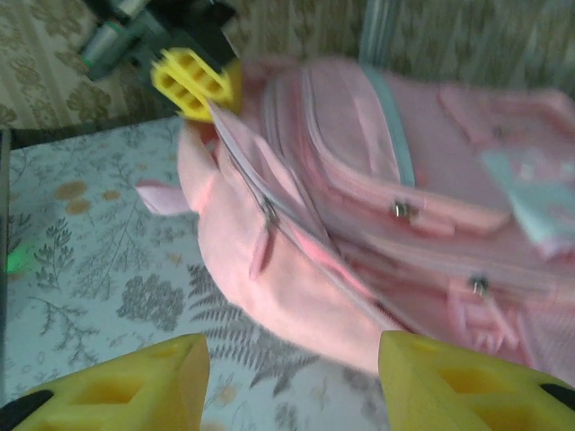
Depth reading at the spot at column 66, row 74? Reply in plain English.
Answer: It's about 0.552 meters away.
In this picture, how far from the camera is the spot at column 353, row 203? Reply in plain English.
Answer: It's 0.220 meters away.
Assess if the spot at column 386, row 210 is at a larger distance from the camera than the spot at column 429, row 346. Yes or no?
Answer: Yes.
